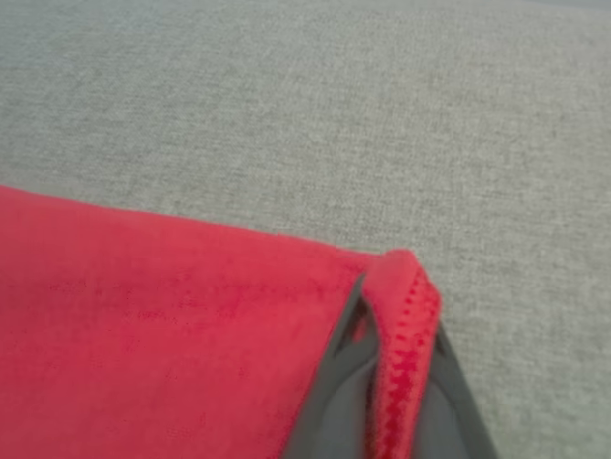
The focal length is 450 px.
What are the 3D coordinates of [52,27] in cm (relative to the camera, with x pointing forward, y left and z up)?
(21.5, 10.6, 8.5)

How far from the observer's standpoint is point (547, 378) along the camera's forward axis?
0.089 metres

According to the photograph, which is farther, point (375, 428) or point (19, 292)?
point (19, 292)

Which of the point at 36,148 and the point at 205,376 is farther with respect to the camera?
the point at 36,148

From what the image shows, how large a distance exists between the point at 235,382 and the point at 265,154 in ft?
0.238

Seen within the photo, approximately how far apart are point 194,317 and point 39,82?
0.127 meters

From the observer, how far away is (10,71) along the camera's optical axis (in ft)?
0.630

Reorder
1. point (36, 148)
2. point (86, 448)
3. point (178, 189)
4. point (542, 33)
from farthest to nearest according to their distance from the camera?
1. point (542, 33)
2. point (36, 148)
3. point (178, 189)
4. point (86, 448)

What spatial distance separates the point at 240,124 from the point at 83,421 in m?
0.096

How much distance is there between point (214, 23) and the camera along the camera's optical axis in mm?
205

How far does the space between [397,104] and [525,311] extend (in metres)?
0.085

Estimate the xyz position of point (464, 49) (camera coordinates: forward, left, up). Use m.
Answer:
(0.174, -0.063, 0.072)

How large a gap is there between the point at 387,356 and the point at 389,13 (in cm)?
17.4

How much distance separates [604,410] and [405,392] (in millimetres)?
52

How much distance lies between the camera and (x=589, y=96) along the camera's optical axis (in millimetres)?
148

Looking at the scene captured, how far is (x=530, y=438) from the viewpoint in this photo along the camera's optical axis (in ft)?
0.272

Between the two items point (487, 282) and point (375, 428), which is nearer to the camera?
point (375, 428)

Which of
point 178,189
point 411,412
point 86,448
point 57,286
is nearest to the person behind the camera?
point 411,412

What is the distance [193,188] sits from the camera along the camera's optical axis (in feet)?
0.452

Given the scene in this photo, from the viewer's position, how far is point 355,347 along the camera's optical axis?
7.8cm

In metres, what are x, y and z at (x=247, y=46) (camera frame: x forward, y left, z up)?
(0.188, 0.022, 0.072)

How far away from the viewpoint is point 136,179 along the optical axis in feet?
0.470

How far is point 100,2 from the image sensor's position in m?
0.231
